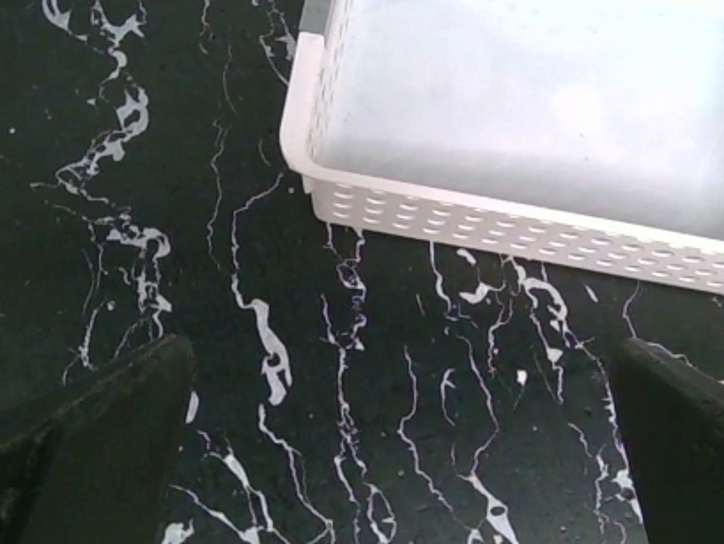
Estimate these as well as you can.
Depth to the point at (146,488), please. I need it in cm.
12.7 cm.
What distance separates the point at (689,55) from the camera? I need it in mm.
398 mm.
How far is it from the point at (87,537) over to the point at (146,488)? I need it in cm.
2.2 cm.
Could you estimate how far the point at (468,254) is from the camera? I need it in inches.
14.3 in.
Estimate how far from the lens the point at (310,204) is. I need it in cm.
36.4 cm.
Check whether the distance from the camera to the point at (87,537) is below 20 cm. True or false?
True.
